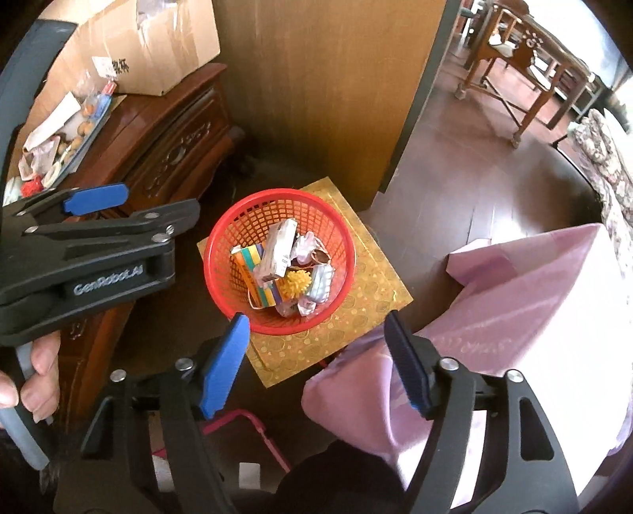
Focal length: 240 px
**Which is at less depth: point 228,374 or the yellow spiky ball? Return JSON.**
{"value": "point 228,374"}

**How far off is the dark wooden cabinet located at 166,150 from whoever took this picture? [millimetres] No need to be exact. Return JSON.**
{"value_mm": 397}

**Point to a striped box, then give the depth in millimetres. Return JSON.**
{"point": [253, 269], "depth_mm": 390}

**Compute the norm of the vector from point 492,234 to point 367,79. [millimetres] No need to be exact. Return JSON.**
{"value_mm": 716}

